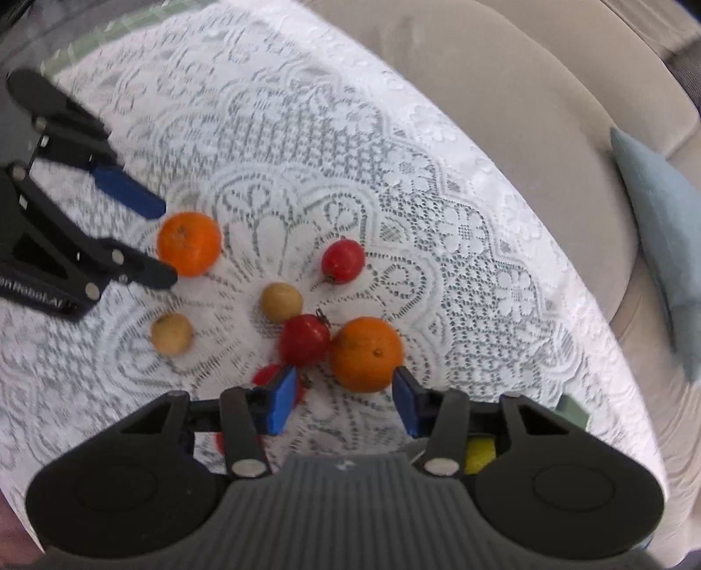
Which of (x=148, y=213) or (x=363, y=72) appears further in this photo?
(x=363, y=72)

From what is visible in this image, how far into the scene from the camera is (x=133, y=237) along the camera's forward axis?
206mm

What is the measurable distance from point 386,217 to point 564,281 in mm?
212

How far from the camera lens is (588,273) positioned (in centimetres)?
33.5

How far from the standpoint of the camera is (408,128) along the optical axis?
0.302 m

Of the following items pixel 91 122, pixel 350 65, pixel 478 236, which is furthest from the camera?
pixel 350 65

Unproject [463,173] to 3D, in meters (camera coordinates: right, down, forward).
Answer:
(0.118, -0.123, 0.301)

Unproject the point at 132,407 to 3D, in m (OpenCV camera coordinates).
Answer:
(-0.141, 0.073, 0.175)

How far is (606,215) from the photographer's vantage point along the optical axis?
1.202 feet

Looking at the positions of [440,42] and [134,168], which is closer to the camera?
[134,168]

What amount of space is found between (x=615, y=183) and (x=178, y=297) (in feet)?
2.060

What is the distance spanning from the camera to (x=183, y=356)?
0.193 metres

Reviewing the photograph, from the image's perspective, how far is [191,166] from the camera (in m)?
0.233

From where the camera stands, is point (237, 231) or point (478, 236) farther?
point (478, 236)

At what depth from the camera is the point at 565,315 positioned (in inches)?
11.18

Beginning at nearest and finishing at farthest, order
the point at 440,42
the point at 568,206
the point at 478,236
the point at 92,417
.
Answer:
the point at 92,417, the point at 478,236, the point at 568,206, the point at 440,42

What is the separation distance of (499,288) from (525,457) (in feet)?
0.794

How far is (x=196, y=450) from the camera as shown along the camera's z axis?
0.178m

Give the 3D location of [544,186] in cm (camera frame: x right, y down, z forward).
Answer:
(24.9, -13.8, 34.2)

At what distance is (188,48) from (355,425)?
434mm

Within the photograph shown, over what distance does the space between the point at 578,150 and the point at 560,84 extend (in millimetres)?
212

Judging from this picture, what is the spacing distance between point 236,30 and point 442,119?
28.6 centimetres

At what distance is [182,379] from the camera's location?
0.621ft
